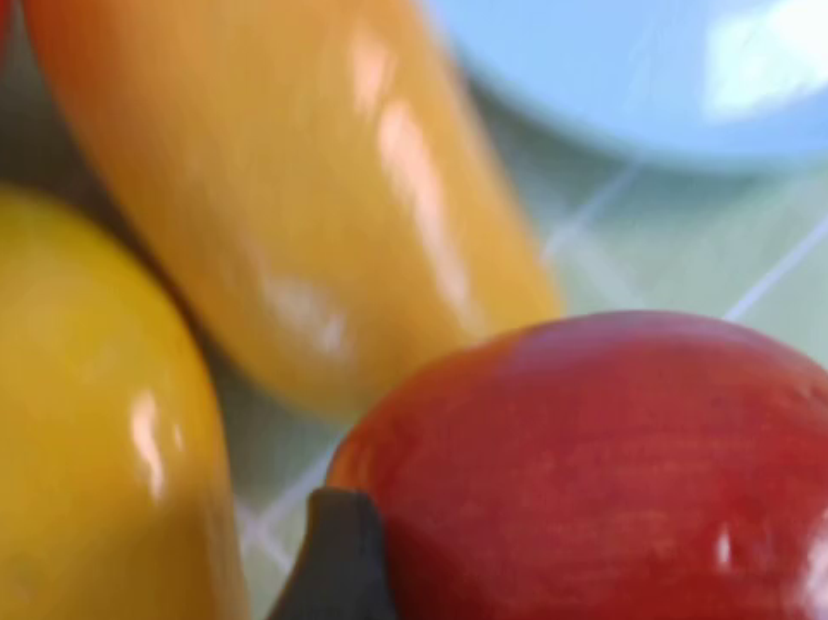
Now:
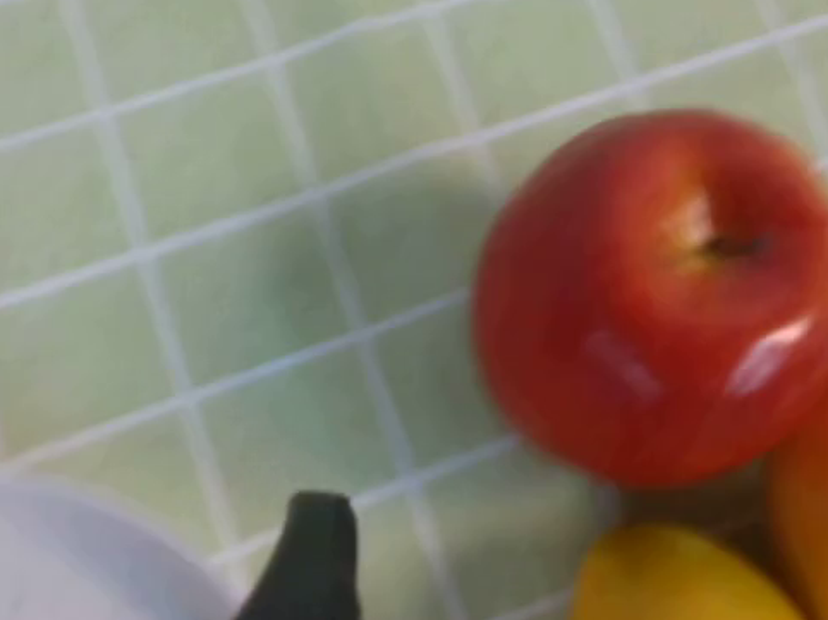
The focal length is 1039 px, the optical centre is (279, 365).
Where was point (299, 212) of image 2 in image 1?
out of view
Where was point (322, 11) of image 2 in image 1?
out of view
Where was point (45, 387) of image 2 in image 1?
out of view
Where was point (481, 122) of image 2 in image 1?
out of view
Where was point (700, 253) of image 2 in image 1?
out of view
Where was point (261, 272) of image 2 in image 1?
out of view
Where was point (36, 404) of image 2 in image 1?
out of view
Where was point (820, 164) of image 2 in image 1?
out of view
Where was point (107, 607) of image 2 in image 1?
out of view
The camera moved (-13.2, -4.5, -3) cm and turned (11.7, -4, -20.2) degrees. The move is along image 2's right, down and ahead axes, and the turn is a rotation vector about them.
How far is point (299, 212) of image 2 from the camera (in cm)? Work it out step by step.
Match in image 1: out of view, so can't triangulate
Depth by eye ≈ 28.5 cm
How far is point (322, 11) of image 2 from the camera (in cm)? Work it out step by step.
Match in image 1: out of view, so can't triangulate
Depth by eye ≈ 30.0 cm
